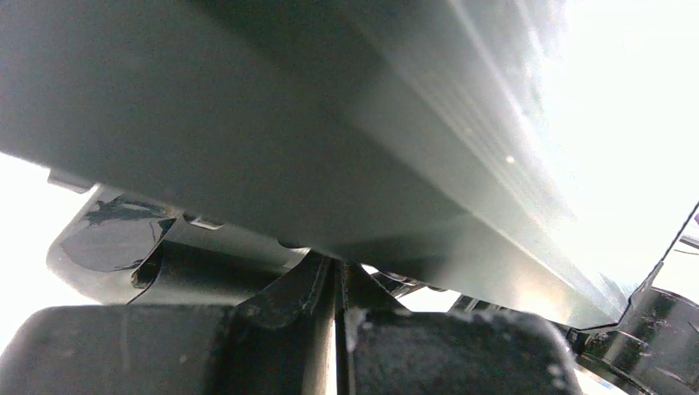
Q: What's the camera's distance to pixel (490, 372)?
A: 3.0 centimeters
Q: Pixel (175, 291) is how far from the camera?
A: 10.6 centimeters
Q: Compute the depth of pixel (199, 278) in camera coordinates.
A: 11.1 centimeters
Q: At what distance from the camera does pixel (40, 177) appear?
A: 9.5 centimeters
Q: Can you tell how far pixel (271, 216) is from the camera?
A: 5.6 centimeters
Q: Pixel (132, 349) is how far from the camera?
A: 3.1 centimeters
